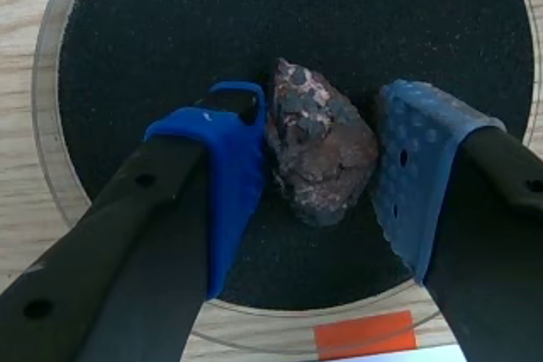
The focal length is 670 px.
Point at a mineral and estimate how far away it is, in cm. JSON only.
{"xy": [321, 140], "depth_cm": 13.4}
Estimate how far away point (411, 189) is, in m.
0.129
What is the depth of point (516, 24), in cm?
12.2
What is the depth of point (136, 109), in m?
0.121
